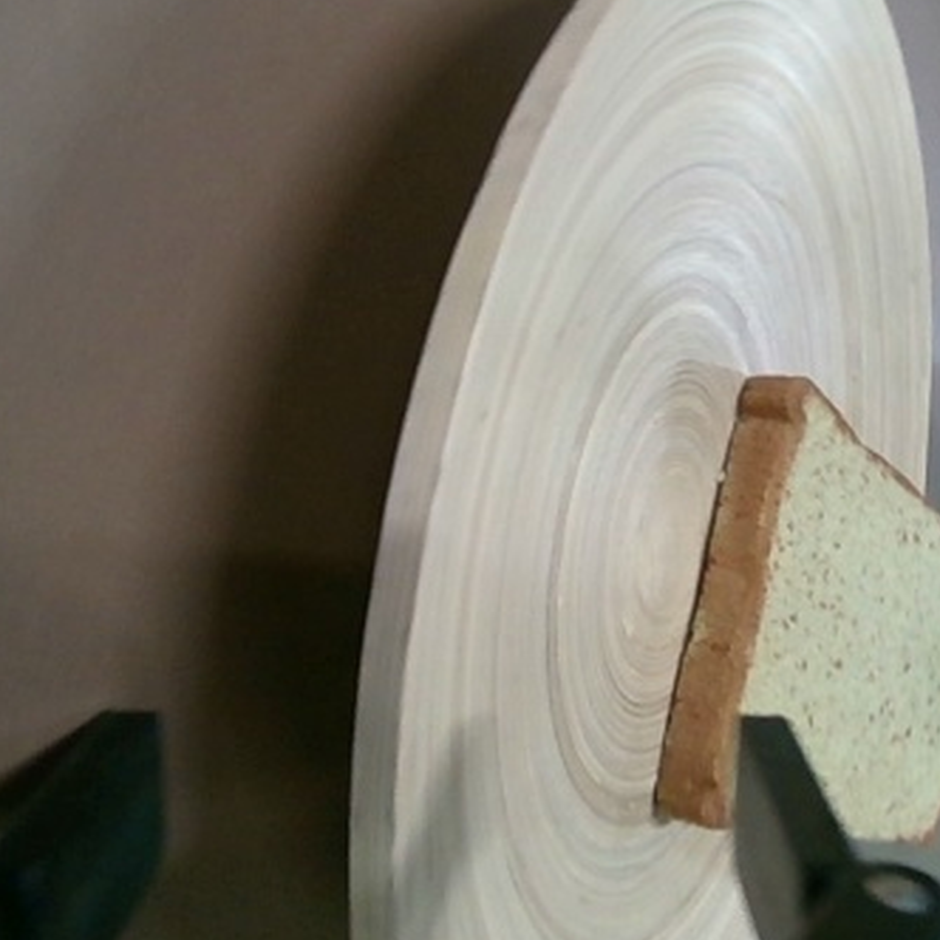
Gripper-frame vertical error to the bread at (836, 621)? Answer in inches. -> For the arm to point straight at the bread at (836, 621), its up/down shift in gripper coordinates is 1.1 inches down.
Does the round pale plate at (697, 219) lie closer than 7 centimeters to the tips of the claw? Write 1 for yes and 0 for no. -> 0
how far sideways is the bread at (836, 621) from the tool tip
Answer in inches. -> The left/right gap between the gripper fingers and the bread at (836, 621) measures 3.8 inches right.
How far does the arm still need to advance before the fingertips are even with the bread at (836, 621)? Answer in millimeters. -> The forward offset of the bread at (836, 621) from the gripper's fingertips along the tool axis is 131 millimeters.
